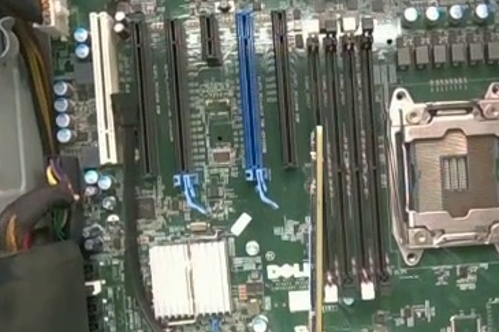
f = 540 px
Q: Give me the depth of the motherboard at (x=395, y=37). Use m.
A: 0.317 m
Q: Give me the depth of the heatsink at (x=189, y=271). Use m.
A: 0.316 m
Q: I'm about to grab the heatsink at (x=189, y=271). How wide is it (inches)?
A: 1.8 in
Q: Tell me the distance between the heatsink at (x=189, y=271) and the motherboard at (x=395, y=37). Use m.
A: 0.183 m
